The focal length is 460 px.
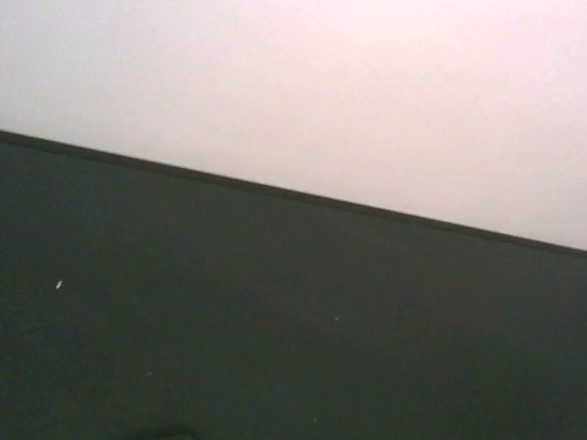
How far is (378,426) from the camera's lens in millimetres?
418

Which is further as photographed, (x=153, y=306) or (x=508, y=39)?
(x=508, y=39)

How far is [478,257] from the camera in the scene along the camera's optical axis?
629 millimetres

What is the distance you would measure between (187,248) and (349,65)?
267 millimetres

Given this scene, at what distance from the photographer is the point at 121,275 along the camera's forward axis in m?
0.47

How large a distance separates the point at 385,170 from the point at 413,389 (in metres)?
0.29

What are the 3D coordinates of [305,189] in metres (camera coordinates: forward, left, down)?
(0.638, -0.019, -0.041)

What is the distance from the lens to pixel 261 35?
496 mm

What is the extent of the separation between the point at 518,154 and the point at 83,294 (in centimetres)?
53.9

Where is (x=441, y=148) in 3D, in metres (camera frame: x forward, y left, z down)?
(0.589, -0.195, -0.094)

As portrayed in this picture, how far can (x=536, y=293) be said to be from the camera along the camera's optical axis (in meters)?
0.61

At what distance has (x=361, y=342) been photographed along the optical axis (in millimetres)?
480

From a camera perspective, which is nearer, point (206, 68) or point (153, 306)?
point (153, 306)

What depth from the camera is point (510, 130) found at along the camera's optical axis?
1.866ft

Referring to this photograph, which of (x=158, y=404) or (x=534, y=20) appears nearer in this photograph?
(x=158, y=404)

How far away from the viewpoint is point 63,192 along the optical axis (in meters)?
0.53

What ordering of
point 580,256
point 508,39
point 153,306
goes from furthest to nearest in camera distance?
1. point 580,256
2. point 508,39
3. point 153,306

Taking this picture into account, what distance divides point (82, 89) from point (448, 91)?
412 mm

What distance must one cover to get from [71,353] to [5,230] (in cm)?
15.3

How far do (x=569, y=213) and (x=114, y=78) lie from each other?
64.9 centimetres

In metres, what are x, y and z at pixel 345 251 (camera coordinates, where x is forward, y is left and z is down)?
(0.572, -0.065, 0.039)

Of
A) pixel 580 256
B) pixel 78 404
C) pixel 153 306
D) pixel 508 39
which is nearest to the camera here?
pixel 78 404

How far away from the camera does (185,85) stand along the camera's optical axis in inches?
21.13
